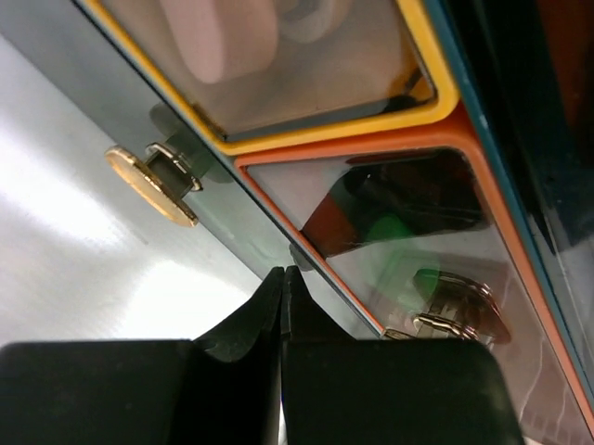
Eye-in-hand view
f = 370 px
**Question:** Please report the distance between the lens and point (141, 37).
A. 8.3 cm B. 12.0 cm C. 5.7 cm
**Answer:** A. 8.3 cm

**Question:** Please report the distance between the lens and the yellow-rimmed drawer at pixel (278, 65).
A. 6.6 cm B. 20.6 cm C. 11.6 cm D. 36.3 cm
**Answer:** A. 6.6 cm

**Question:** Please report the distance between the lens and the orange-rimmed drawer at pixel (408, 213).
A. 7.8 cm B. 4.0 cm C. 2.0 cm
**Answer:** A. 7.8 cm

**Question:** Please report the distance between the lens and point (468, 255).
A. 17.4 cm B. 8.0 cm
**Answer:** B. 8.0 cm

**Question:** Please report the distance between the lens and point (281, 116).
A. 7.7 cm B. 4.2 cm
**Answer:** A. 7.7 cm

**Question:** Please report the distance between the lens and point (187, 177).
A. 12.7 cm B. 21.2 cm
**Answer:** A. 12.7 cm

